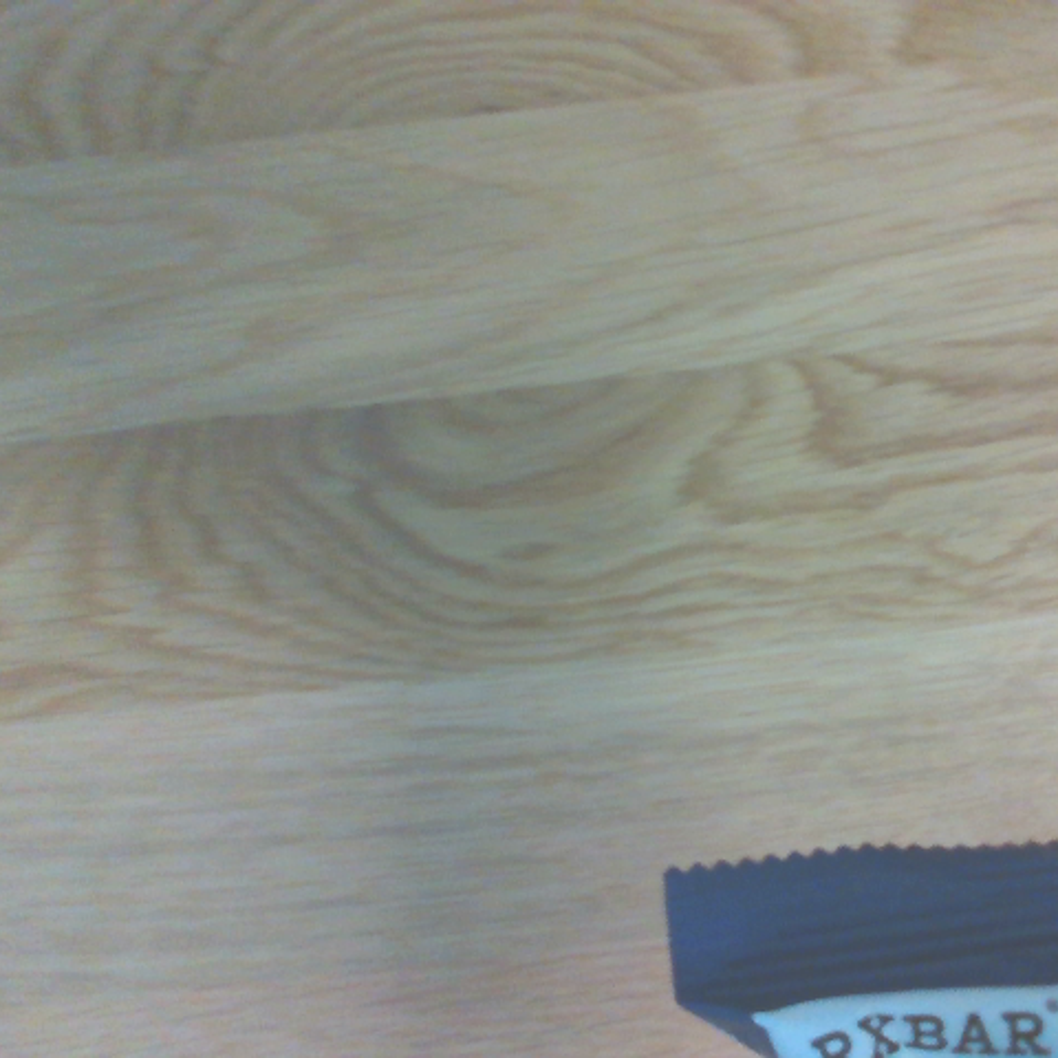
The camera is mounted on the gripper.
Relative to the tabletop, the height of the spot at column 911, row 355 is 0 millimetres.
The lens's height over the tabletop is 241 millimetres.
